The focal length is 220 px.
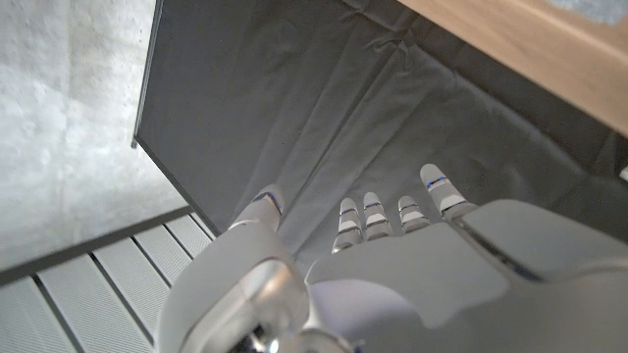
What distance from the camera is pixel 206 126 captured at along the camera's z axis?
2.422ft

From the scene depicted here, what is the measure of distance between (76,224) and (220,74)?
1.156 metres

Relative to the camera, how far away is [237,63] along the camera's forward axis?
2.096 ft

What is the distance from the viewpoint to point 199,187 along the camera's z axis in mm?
805

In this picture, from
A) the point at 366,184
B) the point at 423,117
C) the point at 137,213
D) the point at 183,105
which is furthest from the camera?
the point at 137,213

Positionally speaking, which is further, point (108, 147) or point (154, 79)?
point (108, 147)

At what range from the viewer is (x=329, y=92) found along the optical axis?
1.753 feet

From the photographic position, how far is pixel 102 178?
1.082 m

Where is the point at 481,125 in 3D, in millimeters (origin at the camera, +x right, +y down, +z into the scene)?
(327, -112, 426)

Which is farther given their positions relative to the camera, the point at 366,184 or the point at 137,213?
the point at 137,213

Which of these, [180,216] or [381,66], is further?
[180,216]

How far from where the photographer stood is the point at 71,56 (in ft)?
2.514

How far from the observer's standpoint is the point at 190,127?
775mm

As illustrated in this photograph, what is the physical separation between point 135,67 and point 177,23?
35.7cm

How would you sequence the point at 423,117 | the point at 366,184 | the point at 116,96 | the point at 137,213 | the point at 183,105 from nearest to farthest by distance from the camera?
the point at 423,117 < the point at 366,184 < the point at 183,105 < the point at 116,96 < the point at 137,213

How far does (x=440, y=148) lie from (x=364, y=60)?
0.243 metres

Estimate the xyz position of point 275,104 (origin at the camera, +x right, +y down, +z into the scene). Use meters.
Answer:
(-0.110, -0.212, 0.605)

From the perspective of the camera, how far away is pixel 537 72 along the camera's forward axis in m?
0.357

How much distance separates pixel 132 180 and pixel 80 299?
56.5 cm

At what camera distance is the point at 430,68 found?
1.452 feet

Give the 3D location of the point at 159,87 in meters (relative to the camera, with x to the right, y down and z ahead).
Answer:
(-0.587, -0.346, 0.823)

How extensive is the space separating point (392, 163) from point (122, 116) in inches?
46.69

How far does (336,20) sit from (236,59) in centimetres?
31.0
